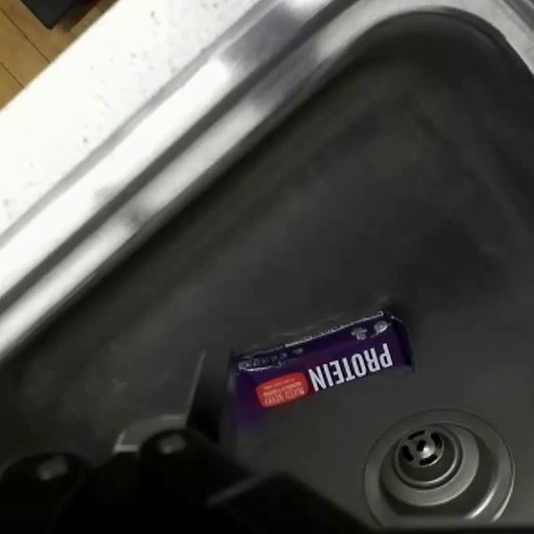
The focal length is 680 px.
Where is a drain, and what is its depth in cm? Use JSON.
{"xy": [438, 461], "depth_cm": 52.1}
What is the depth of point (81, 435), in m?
0.470
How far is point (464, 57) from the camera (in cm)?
33.1
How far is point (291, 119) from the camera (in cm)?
41.0
